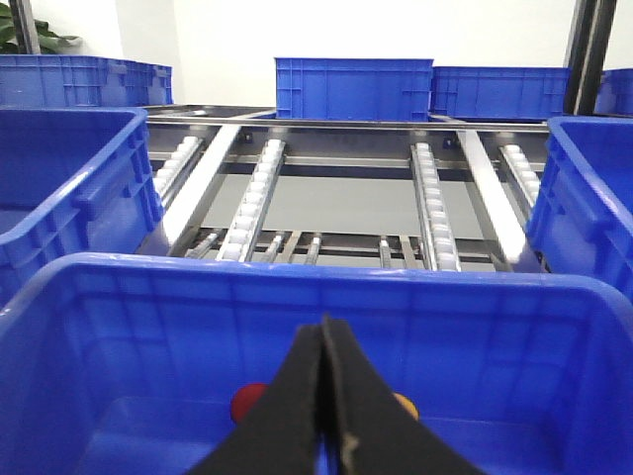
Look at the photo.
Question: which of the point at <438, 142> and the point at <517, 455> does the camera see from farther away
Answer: The point at <438, 142>

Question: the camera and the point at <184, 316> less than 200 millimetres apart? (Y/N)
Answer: N

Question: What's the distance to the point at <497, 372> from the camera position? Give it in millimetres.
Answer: 405 millimetres

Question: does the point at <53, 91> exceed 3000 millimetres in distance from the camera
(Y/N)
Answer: N

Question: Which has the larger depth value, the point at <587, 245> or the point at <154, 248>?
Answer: The point at <154, 248>

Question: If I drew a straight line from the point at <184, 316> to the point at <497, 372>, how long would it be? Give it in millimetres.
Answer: 263 millimetres

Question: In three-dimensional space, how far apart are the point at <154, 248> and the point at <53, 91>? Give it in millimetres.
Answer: 1021 millimetres

